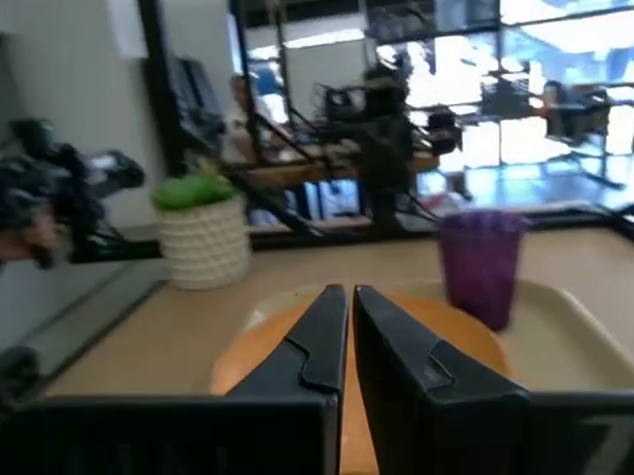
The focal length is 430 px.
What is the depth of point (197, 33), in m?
3.81
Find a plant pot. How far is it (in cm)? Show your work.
Pixel: (205, 243)
Edge pixels: (163, 254), (247, 237)
Apparent size = √((247 - 163)² + (254 - 237)²) = 86 px
Actual size ≈ 13.3 cm
Distance = focal length · actual size / apparent size = 430 · 13.3 / 86 = 66.5 cm
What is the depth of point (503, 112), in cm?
377.4
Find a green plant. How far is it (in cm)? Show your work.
Pixel: (196, 190)
Edge pixels: (152, 200), (228, 183)
Apparent size = √((228 - 152)² + (200 - 183)²) = 78 px
Actual size ≈ 11.9 cm
Distance = focal length · actual size / apparent size = 430 · 11.9 / 78 = 65.6 cm
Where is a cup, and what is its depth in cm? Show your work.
Pixel: (481, 235)
Edge pixels: (441, 260), (515, 274)
Apparent size = √((515 - 441)² + (274 - 260)²) = 75 px
Actual size ≈ 7.3 cm
Distance = focal length · actual size / apparent size = 430 · 7.3 / 75 = 41.9 cm
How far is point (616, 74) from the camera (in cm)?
394.5
